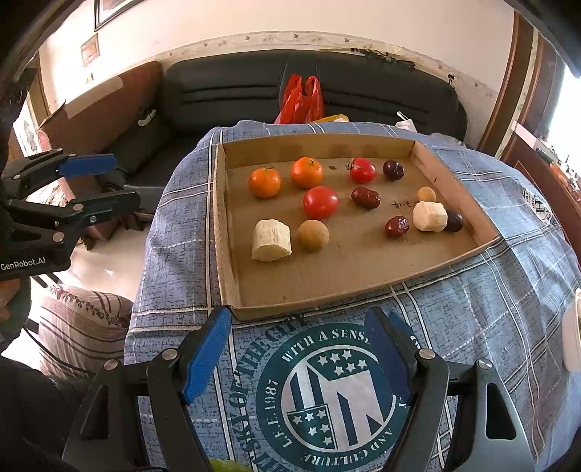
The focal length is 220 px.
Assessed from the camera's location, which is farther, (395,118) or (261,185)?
(395,118)

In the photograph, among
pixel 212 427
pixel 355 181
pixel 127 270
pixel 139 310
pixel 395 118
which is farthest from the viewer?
pixel 127 270

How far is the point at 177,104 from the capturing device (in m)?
1.014

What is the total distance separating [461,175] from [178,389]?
46.4cm

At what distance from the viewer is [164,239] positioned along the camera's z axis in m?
0.200

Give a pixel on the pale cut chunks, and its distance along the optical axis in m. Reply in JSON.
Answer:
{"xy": [271, 240], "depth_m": 0.167}

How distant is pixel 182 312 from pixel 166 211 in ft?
0.425

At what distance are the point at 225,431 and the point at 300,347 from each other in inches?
3.37

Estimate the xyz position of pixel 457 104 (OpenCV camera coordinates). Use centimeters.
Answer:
(89.3, -80.2, 79.1)

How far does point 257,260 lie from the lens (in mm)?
190

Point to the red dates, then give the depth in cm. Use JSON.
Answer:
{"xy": [365, 198], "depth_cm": 22.3}

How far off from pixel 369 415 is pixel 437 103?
133.9 cm

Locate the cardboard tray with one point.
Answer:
(232, 290)

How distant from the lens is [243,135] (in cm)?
28.2

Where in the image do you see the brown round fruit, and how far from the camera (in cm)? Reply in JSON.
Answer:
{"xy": [314, 235], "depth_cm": 18.5}

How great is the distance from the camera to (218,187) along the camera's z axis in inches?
7.70

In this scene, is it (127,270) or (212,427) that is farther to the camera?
(127,270)

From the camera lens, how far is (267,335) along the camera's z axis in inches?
6.20

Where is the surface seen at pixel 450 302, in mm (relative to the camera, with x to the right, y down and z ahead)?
(150, 51, 175)

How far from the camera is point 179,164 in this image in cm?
26.6

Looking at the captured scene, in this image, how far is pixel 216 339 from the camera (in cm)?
9.2
